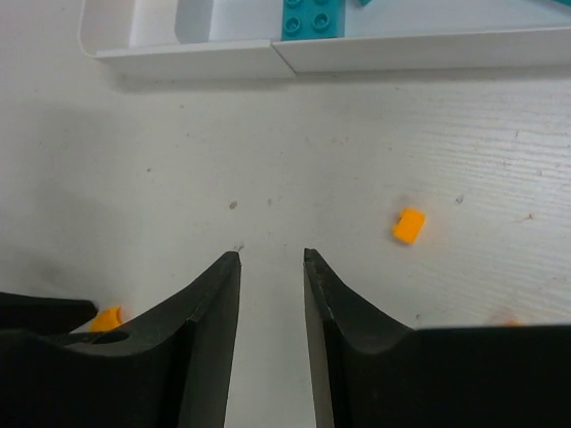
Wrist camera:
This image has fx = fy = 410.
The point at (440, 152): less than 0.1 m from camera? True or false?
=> False
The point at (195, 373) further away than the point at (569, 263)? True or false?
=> False
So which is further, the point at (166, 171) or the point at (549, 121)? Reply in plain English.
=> The point at (166, 171), by depth.
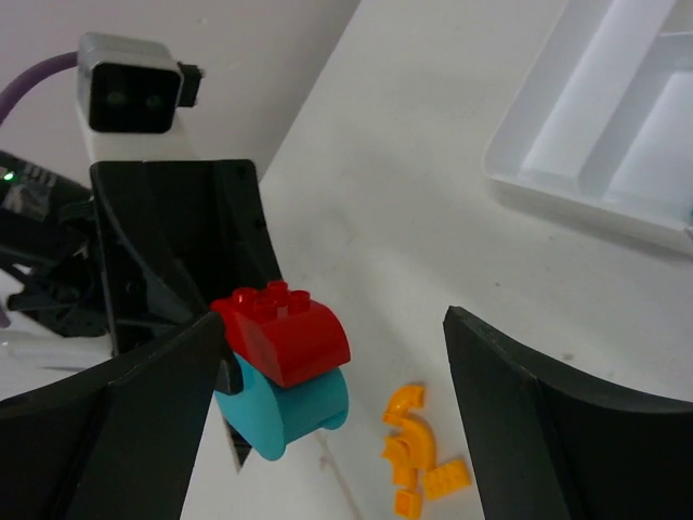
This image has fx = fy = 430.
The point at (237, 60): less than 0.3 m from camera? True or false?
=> False
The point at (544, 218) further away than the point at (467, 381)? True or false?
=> True
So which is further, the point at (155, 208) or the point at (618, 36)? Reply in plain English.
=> The point at (618, 36), by depth.
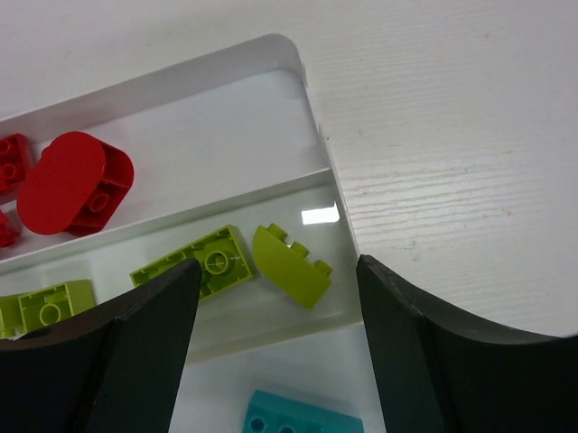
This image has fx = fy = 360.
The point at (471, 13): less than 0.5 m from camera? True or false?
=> True
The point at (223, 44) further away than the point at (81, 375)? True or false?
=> True
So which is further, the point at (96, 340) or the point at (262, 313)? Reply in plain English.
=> The point at (262, 313), by depth.
